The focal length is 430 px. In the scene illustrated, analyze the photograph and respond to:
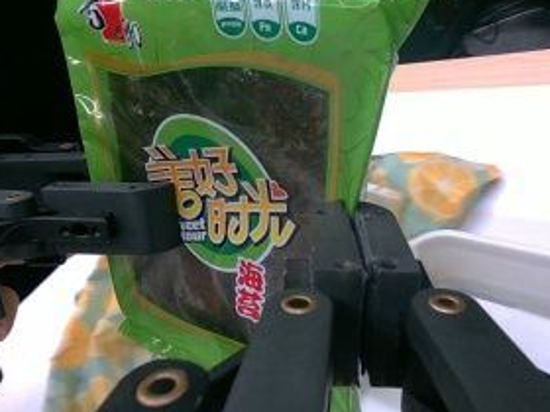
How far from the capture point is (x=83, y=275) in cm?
49.7

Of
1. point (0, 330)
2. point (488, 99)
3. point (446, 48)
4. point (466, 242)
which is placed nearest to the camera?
point (0, 330)

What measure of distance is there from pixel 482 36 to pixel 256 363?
197.0 centimetres

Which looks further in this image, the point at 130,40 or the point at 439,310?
the point at 130,40

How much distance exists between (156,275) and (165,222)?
0.04 metres

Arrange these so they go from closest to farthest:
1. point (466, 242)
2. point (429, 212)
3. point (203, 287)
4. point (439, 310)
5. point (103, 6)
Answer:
1. point (439, 310)
2. point (103, 6)
3. point (203, 287)
4. point (466, 242)
5. point (429, 212)

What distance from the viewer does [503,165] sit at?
0.30 metres

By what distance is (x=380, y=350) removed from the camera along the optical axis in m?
0.08

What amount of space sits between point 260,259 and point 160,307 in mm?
61

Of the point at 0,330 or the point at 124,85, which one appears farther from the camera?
the point at 0,330

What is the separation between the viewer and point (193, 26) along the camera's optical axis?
106mm

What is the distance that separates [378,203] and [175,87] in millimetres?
184

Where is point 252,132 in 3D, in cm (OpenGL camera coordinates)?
(-0.6, 2.0, -11.7)

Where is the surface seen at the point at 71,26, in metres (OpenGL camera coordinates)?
(-0.057, 0.051, -0.126)

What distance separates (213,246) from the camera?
143 millimetres

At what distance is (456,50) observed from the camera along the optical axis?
65.43 inches

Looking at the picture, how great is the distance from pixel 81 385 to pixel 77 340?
37mm

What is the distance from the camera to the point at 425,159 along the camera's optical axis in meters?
0.30

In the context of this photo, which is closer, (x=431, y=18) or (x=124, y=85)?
(x=124, y=85)

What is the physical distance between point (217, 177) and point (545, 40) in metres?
1.76

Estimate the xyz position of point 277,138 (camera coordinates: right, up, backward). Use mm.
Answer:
(1, 18, -114)

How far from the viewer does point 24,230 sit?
0.446 feet

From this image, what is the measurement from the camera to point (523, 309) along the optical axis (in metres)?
0.23
